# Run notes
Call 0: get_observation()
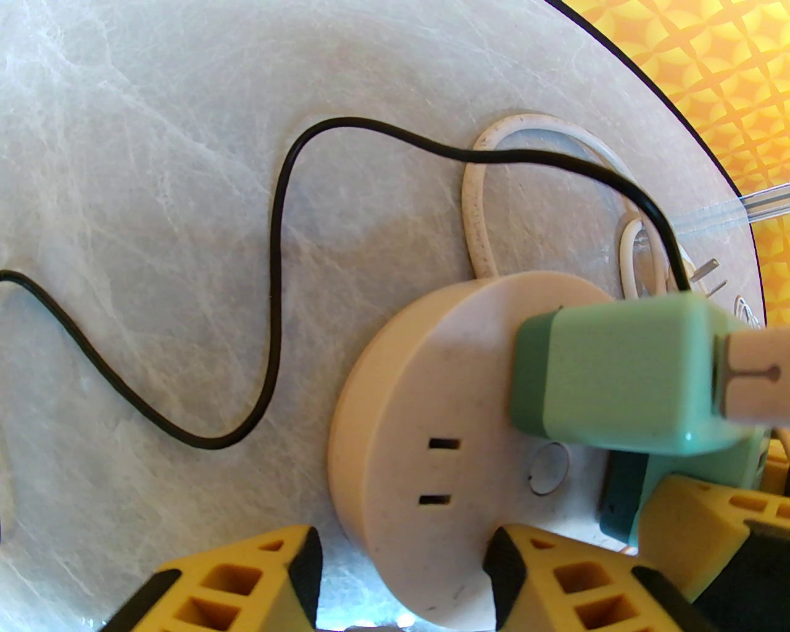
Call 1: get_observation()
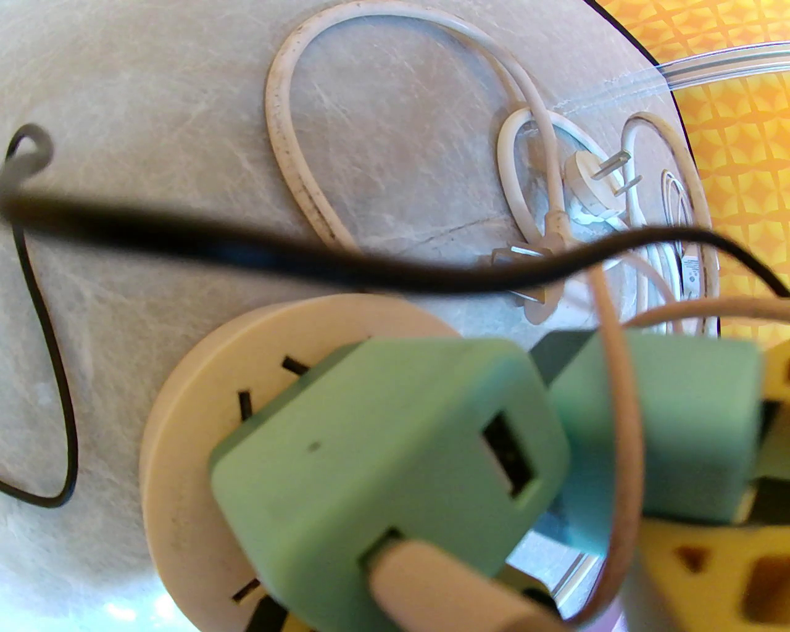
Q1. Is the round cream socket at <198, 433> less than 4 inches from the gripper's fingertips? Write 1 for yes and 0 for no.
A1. 1

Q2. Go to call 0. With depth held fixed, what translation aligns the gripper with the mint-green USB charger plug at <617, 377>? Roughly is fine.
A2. 2 inches to the right / 2 inches up

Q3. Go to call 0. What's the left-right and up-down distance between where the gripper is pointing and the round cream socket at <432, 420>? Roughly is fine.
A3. 1 inch to the right / 1 inch up

